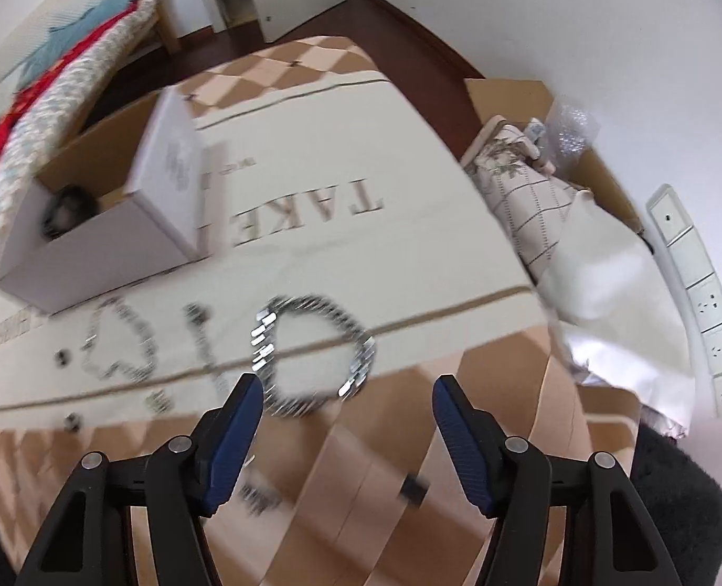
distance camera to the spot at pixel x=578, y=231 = 456 millimetres
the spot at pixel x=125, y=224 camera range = 140 millimetres
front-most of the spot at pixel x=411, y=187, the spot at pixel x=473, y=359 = The spot at pixel x=473, y=359
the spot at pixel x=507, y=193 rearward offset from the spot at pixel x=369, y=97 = 251 millimetres
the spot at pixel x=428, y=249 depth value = 184 millimetres
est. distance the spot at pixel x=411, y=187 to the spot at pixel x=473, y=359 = 115 millimetres
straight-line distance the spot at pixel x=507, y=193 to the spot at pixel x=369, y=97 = 349 millimetres
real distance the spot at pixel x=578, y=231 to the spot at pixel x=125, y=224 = 596 millimetres
